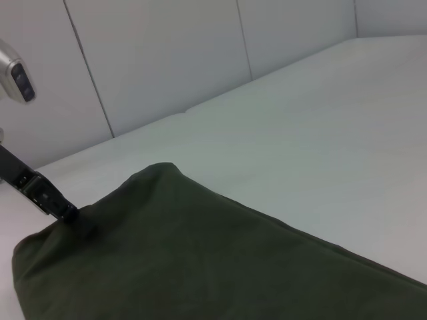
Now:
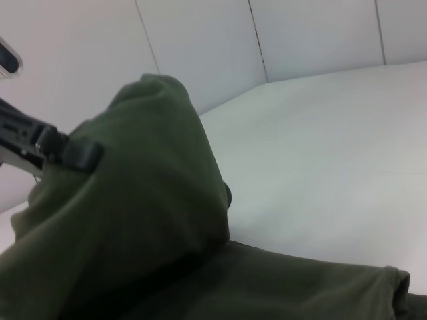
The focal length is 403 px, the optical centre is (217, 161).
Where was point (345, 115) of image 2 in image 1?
out of view
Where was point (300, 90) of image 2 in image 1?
[395, 51]
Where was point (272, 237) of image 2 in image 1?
[352, 232]
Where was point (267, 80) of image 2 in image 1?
[357, 34]
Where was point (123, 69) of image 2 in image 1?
[202, 14]
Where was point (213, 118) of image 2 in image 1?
[291, 75]
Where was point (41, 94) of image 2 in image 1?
[119, 37]
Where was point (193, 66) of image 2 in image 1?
[277, 15]
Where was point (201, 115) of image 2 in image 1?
[278, 70]
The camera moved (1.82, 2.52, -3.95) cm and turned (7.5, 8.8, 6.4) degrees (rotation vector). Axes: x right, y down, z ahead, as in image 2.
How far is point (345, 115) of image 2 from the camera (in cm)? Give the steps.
Match in image 1: out of view, so can't triangulate
Estimated depth ≈ 72.9 cm
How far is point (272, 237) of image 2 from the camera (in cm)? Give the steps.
Match in image 1: (352, 232)
Lens distortion: small
With the camera's turn undone = (352, 232) rotated by (-7.5, -8.8, -6.4) degrees = (299, 272)
Disparity in y = 272 - 237 = 35 px
Pixels from centre = 272 - 161 = 111 px
Depth = (focal length · move down - pixels from centre · move ahead) / disparity = (403 · 2.52 - 111 · (-3.95)) / 35 = (1015.56 - (-438.45)) / 35 = 1454.01 / 35 = 41.5 cm
